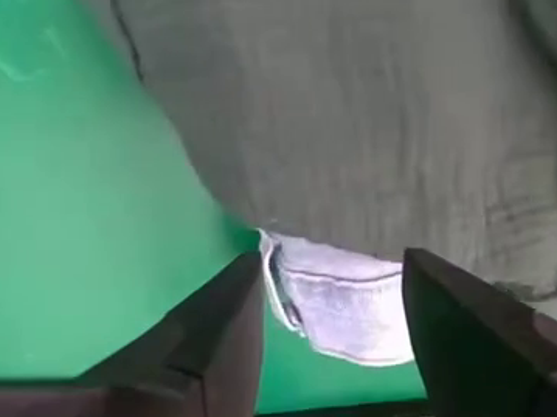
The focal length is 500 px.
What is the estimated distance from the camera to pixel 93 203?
0.653 feet

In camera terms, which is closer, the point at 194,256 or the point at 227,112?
the point at 227,112

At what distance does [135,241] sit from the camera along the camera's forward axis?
213 mm

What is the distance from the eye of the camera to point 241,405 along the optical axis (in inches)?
3.22

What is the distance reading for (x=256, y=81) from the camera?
137 millimetres

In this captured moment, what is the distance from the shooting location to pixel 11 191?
18.5 cm

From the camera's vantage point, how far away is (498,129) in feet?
0.556

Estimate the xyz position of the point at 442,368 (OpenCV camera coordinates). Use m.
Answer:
(0.029, 0.028, 0.087)

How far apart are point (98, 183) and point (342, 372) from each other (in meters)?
0.189

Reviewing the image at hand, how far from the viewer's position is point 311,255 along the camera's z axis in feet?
0.614

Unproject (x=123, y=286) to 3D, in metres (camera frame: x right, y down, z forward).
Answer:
(-0.067, 0.034, 0.220)

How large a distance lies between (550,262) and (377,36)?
0.118 m

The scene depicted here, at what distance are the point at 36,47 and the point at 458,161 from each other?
0.146 metres

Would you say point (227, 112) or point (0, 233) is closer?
point (227, 112)

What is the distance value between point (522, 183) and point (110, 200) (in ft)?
0.512

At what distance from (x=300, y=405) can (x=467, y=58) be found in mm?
226

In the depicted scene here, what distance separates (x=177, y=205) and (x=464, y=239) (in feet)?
0.377

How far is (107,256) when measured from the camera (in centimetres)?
21.1

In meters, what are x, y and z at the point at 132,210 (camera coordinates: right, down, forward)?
(-0.060, 0.001, 0.207)

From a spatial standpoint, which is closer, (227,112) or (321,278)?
(227,112)

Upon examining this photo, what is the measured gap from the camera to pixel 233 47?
0.436 ft
